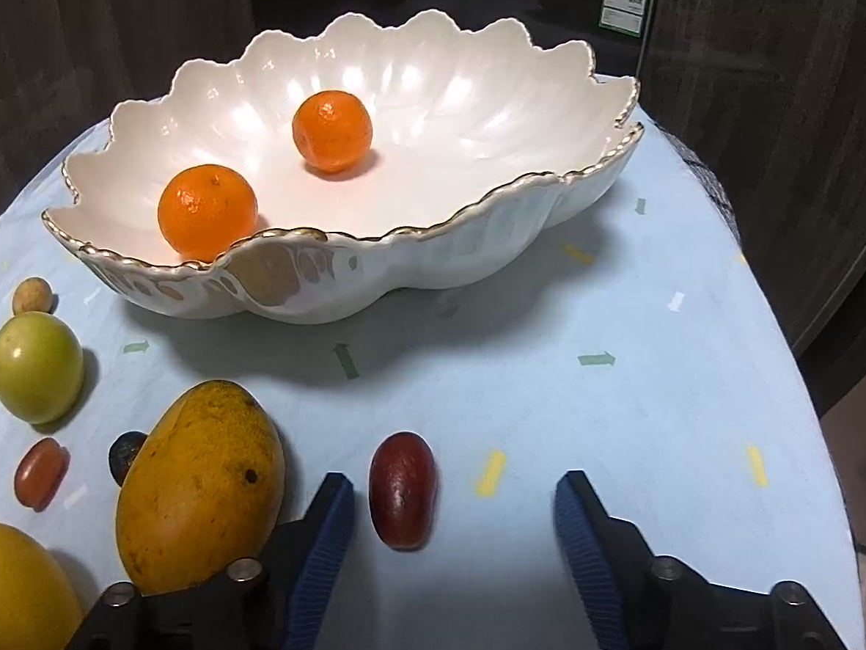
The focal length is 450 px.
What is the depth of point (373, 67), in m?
0.259
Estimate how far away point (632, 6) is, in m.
0.309
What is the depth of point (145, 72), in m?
0.438
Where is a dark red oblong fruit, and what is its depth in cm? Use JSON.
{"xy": [402, 499], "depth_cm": 11.6}
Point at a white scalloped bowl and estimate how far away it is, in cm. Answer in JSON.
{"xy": [331, 298], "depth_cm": 11.9}
